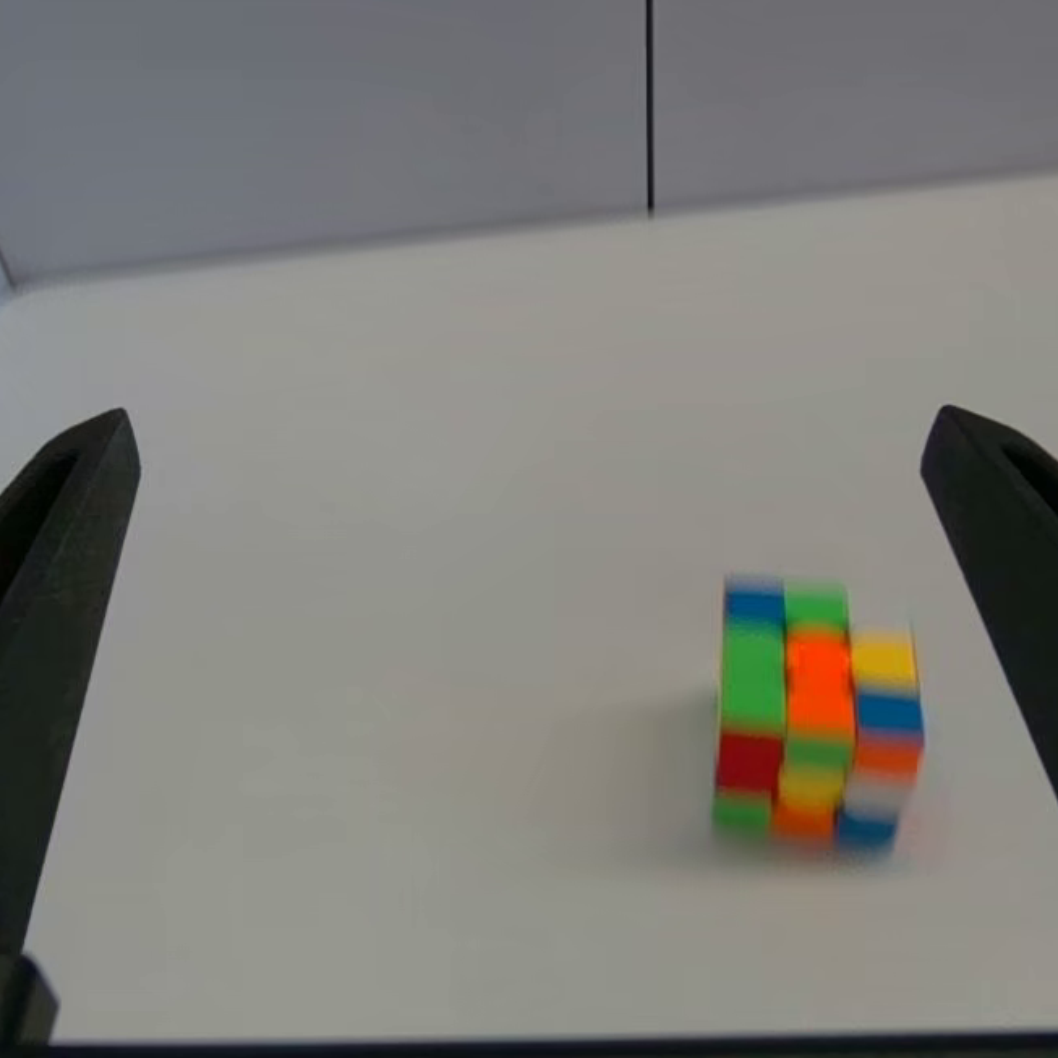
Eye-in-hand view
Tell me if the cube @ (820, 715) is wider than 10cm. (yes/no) no
